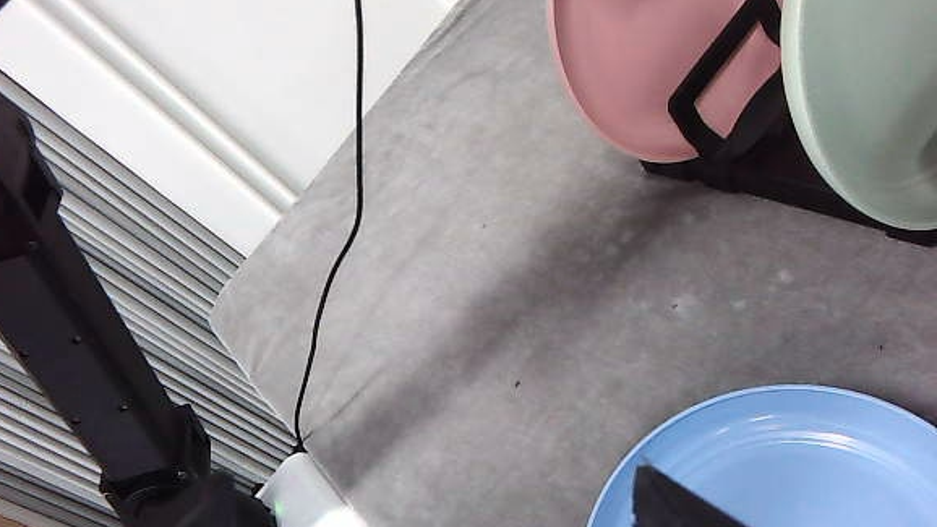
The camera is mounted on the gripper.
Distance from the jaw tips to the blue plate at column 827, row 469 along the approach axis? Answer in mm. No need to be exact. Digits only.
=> 210
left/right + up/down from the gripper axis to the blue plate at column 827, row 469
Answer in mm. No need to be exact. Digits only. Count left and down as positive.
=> (-197, 131)
